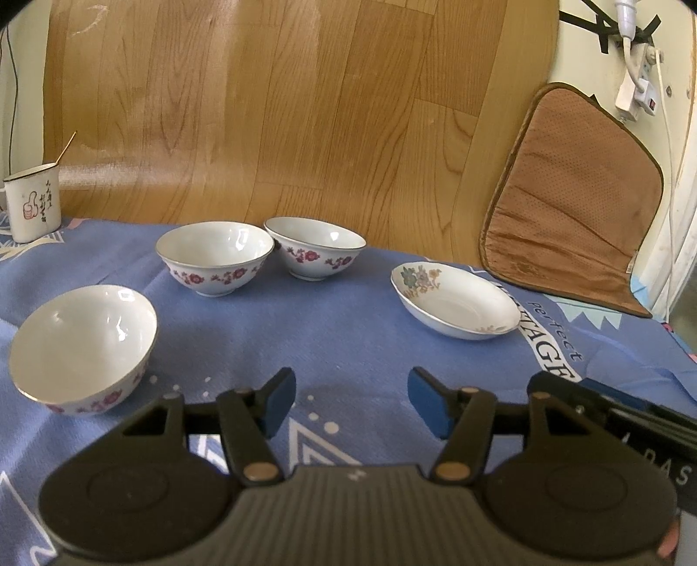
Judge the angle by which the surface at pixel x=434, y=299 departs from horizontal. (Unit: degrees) 4°
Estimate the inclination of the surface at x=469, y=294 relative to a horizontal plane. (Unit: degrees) 33°
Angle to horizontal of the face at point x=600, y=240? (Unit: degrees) 88°
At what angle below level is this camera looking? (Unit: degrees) 29°
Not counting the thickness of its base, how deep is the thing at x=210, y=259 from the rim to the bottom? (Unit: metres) 0.025 m
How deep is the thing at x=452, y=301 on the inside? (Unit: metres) 0.018 m
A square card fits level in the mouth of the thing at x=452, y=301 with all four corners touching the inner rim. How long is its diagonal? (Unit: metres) 0.108 m
